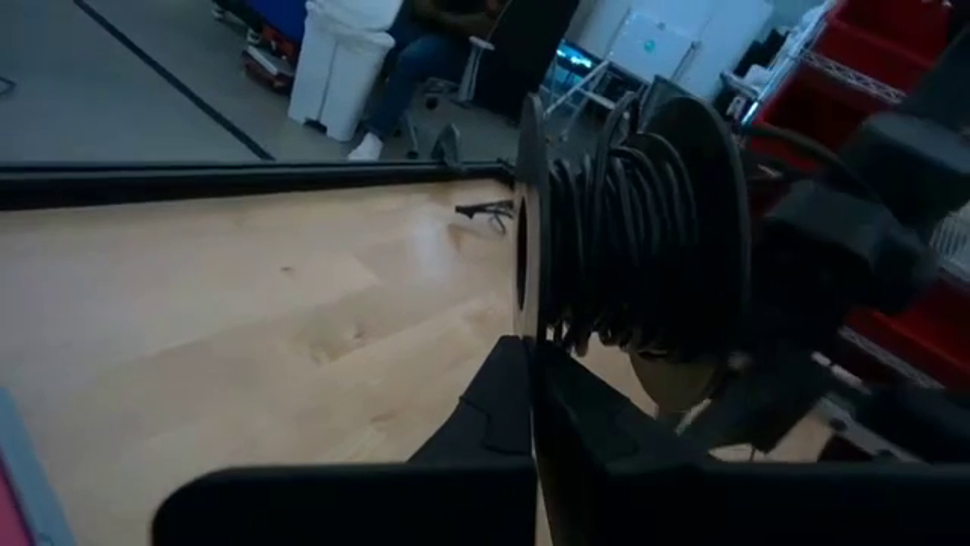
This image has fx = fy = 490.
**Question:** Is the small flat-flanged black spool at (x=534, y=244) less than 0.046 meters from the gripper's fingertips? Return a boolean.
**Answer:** true

